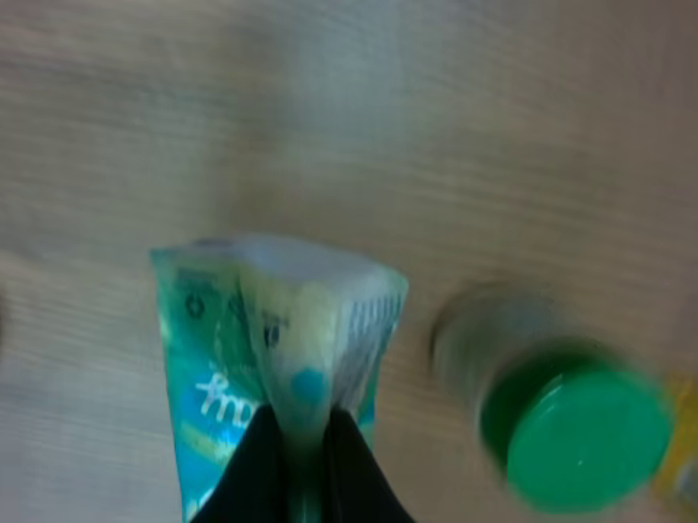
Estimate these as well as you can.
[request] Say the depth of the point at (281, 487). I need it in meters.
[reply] 0.074 meters
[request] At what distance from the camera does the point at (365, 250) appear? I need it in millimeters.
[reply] 229 millimeters
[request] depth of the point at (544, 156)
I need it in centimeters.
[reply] 23.0 centimeters
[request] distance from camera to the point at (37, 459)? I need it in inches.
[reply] 9.2 inches
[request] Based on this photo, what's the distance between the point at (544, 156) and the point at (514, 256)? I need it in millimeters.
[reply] 51 millimeters
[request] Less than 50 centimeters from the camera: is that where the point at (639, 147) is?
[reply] yes
